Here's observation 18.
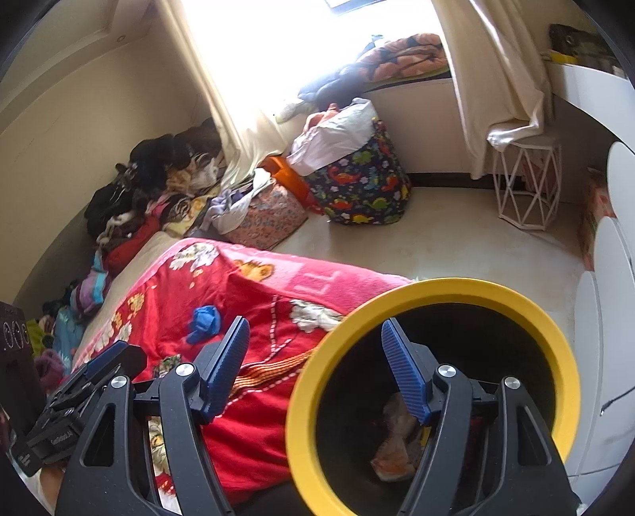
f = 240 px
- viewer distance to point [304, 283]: 370 mm
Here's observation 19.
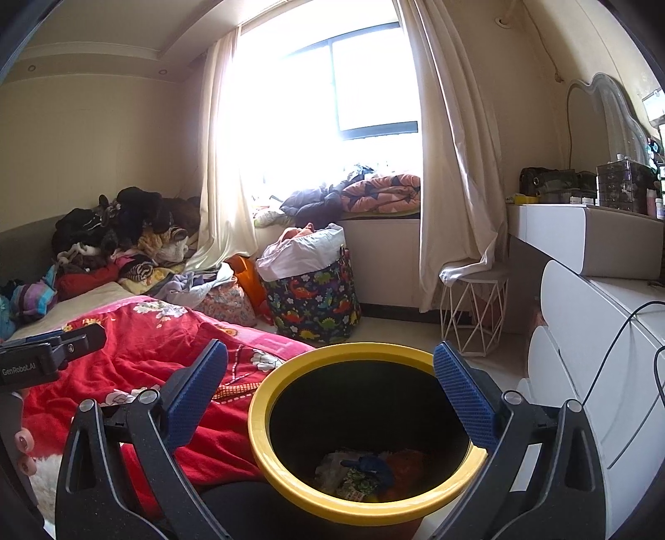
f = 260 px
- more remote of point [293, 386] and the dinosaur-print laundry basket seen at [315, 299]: the dinosaur-print laundry basket seen at [315, 299]
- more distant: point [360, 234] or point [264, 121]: point [264, 121]
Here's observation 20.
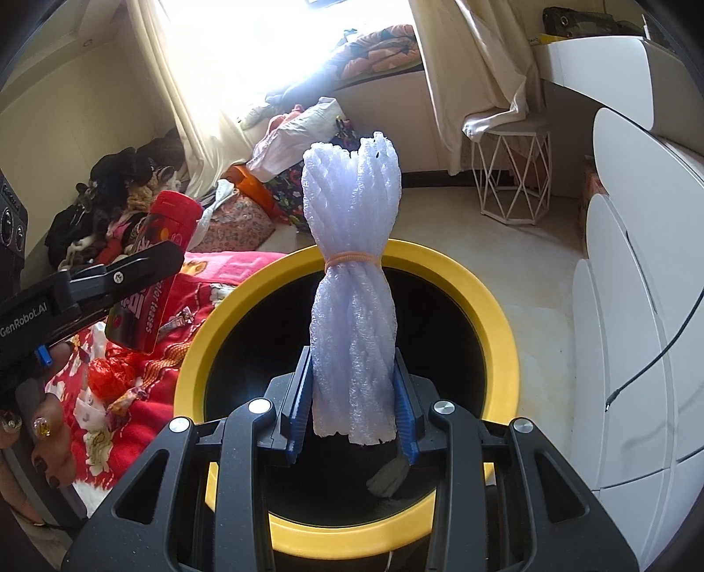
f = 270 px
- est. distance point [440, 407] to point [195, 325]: 324 mm
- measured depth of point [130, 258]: 96 mm
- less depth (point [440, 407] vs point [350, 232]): point [440, 407]
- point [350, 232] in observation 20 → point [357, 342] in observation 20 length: 49 mm
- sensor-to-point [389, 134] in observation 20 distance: 1212 mm
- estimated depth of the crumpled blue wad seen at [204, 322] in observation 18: 355 mm
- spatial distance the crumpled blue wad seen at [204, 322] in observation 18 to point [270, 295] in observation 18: 122 mm
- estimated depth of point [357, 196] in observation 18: 1138 mm
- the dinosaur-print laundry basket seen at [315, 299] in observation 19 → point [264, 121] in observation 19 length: 2256 mm
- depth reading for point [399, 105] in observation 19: 1834 mm
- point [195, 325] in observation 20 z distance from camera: 306 mm
